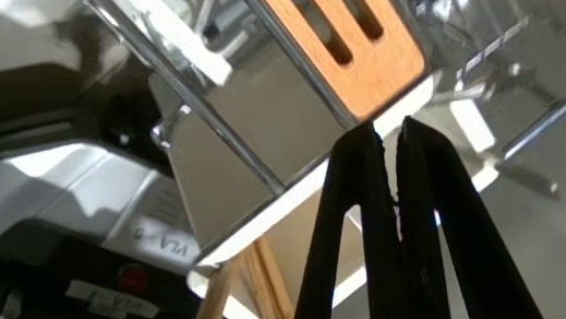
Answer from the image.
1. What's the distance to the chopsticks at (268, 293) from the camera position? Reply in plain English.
Close to 0.371 m.
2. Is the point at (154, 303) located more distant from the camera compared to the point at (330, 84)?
Yes.
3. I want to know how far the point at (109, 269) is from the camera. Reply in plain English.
0.729 m.
